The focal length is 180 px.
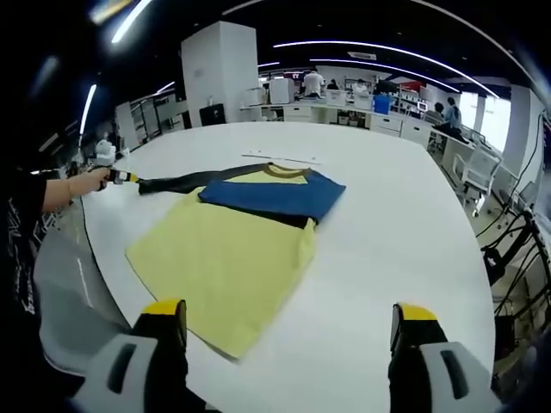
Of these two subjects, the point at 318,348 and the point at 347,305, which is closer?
the point at 318,348

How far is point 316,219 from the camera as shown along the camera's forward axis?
0.30 m

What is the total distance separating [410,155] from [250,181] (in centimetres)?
65.0

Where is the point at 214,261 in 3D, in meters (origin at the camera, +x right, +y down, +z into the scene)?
(-0.108, 0.063, 0.258)

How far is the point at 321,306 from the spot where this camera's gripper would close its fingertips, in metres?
0.09

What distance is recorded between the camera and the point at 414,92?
3.38 metres

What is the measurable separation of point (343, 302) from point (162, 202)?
1.568 feet

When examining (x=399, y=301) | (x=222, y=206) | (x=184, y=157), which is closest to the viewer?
(x=399, y=301)

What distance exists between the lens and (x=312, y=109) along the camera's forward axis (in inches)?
81.54

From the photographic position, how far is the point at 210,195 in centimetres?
38.8

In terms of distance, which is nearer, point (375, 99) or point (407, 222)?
point (407, 222)

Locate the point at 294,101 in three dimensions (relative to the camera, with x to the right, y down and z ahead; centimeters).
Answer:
(14.8, -185.1, 237.5)

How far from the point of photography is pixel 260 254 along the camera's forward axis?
0.27m

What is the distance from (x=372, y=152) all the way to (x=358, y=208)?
1.249 feet

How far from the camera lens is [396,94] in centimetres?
377.6

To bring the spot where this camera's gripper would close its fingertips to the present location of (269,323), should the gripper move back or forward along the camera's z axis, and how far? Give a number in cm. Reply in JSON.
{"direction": "forward", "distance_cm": 5.8}

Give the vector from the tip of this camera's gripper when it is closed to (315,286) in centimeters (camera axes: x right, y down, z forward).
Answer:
(2.8, 3.0, 9.5)

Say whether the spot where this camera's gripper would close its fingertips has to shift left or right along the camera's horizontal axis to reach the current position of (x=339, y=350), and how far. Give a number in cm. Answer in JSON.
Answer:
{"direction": "right", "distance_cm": 4.8}

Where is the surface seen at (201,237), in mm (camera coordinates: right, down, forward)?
(-150, 32, 298)

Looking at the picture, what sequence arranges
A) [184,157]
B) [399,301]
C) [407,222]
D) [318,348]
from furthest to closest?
[184,157] → [407,222] → [399,301] → [318,348]

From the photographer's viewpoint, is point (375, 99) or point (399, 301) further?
point (375, 99)

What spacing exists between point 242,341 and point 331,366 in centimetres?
10.2

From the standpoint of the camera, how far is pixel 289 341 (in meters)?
0.17

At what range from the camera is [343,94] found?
178.6 cm

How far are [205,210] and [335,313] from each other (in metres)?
0.31

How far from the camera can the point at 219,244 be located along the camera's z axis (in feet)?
0.93

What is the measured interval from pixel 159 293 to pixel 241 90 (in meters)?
3.29
